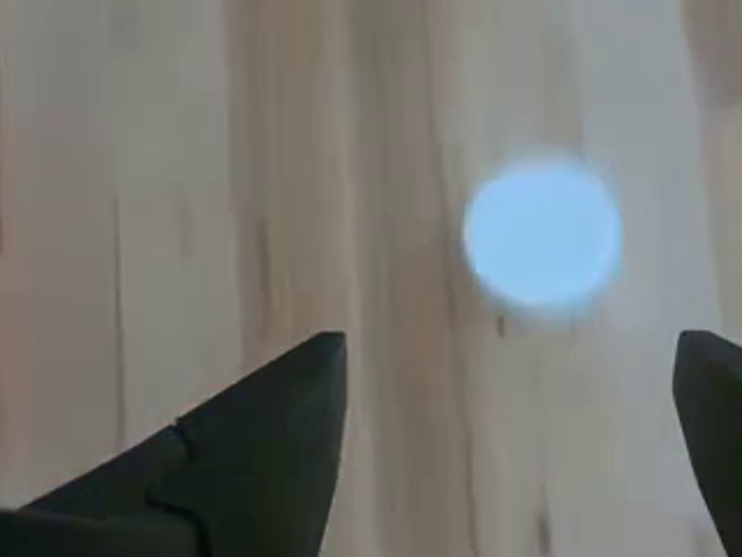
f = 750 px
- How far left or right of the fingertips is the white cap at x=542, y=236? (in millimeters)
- My estimate is 18 millimeters to the right.
